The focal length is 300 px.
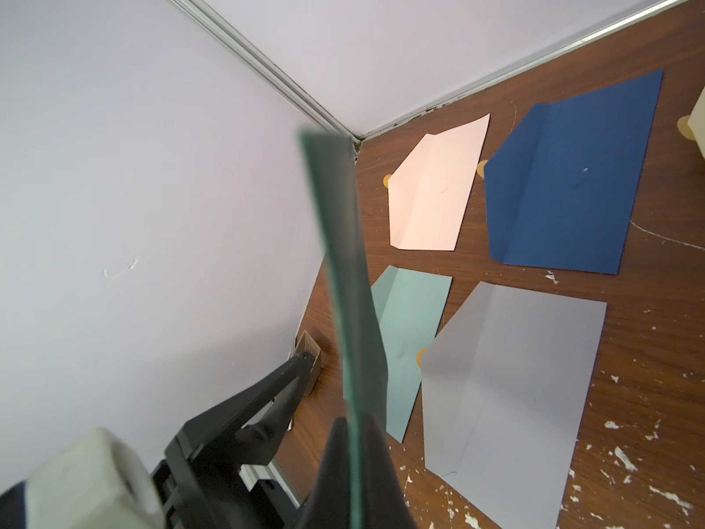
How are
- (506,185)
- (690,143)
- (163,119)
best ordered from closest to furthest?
(690,143) → (506,185) → (163,119)

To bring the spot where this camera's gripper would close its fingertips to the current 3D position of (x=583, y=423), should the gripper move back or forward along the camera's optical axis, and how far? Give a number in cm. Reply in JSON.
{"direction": "forward", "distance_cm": 18.8}

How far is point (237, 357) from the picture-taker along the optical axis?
2.185 ft

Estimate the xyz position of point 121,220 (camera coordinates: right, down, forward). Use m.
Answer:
(-0.434, -0.077, 0.538)

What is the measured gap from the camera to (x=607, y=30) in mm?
406

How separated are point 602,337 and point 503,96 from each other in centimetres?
39.3

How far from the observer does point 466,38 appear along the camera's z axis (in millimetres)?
490

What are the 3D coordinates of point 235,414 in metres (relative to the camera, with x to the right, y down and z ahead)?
(-0.071, 0.085, 0.176)

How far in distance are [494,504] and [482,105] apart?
1.829ft

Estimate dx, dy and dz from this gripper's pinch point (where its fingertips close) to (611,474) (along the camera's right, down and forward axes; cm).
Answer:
(22.2, 11.6, 16.1)

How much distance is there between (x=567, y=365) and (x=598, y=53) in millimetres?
395

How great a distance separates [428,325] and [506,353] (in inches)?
4.56

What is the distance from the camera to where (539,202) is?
1.281ft

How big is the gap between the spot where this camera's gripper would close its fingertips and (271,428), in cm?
11.9

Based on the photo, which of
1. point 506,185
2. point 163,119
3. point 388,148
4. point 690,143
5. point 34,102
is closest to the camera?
point 690,143

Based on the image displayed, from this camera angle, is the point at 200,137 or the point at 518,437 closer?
the point at 518,437

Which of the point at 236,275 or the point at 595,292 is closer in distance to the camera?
the point at 595,292

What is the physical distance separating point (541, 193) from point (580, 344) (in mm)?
183

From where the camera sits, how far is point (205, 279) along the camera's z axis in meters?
0.626

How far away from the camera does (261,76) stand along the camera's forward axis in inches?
27.13

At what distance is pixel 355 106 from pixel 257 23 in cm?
26.0

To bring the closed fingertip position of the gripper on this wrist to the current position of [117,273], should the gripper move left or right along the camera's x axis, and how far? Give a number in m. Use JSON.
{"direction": "left", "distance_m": 0.438}

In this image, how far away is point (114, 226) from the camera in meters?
0.532

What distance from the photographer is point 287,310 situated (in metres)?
0.737

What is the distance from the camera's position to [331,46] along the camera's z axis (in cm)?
58.7

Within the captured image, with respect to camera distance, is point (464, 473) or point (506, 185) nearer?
point (464, 473)

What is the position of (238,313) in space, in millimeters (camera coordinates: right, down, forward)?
(-261, 104, 667)
